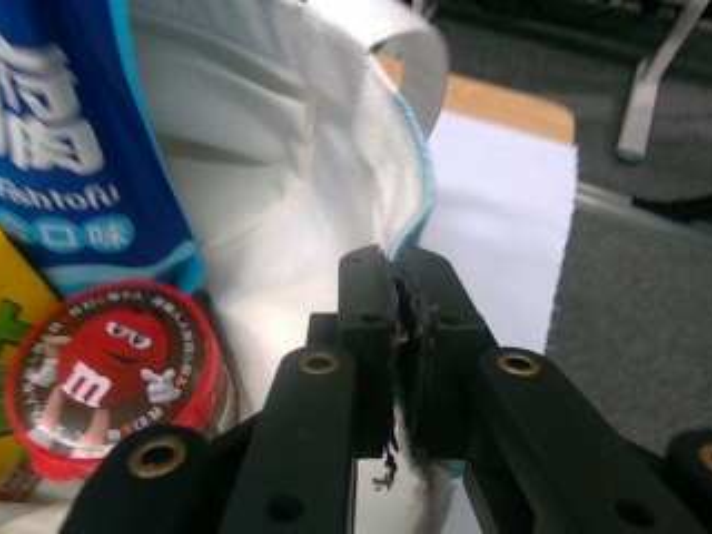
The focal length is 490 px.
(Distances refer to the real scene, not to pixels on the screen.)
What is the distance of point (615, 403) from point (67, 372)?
3.202 ft

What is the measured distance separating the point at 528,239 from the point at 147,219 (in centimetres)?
21.9

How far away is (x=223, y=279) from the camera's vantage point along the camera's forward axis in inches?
7.42

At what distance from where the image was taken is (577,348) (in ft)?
3.18

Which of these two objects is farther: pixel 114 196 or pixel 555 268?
pixel 555 268

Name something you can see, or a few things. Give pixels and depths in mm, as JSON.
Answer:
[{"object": "tub", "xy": [114, 377], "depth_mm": 148}]

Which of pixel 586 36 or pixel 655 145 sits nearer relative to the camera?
pixel 655 145

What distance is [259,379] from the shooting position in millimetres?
182

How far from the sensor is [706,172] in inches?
50.46

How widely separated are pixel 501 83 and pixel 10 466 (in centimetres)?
154.0

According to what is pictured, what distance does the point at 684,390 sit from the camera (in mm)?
931

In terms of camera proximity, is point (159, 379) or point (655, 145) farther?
point (655, 145)

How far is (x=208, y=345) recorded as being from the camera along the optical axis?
0.16 metres

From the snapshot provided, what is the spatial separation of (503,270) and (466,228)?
0.04 metres

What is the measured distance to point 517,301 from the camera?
267 millimetres

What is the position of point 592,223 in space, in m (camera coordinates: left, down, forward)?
(-0.560, -0.103, 1.159)

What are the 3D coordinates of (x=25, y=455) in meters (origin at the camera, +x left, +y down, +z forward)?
(0.128, 0.073, 0.183)

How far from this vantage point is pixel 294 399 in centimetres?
6.2
